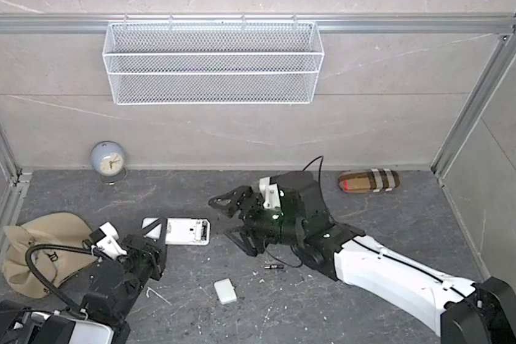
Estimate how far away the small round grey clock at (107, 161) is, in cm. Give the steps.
Endpoints: (107, 138), (107, 184)
Physical span ≈ 12.3 cm
Span in the image = 184 − 138 = 46 px
Focal length ≈ 450 px
Depth = focal length × physical span / span in the image = 450 × 12.3 / 46 = 120.3 cm
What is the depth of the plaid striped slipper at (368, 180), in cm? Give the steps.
Endpoints: (337, 180), (400, 180)
Physical span ≈ 16.0 cm
Span in the image = 400 − 337 = 63 px
Depth = focal length × physical span / span in the image = 450 × 16.0 / 63 = 114.3 cm
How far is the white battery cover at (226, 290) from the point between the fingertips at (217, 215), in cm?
21.3
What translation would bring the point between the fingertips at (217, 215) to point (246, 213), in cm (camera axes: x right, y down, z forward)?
4.8, -0.6, -10.0
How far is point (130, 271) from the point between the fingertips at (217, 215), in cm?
19.8
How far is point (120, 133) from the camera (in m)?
1.182
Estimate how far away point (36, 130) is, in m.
1.164
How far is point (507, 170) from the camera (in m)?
1.018
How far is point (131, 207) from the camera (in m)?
1.149
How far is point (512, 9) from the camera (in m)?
0.934
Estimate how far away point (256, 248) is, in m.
0.811
